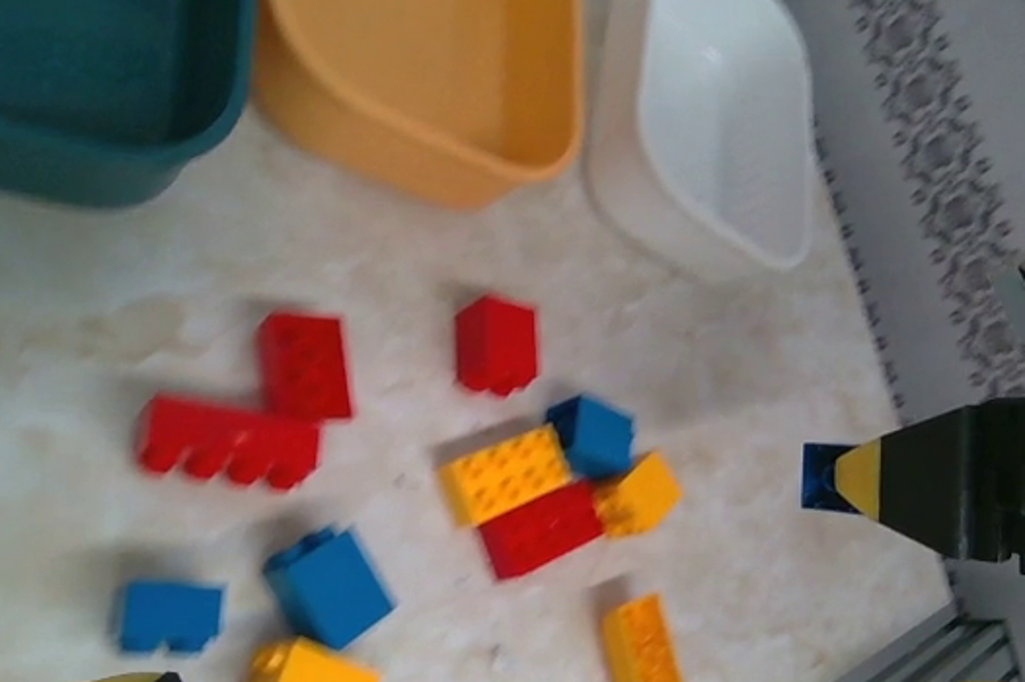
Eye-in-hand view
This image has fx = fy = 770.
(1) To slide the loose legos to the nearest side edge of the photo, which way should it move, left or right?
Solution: Left.
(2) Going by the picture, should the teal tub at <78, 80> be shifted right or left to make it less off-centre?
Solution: Right.
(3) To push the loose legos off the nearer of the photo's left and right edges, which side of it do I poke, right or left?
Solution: Right.
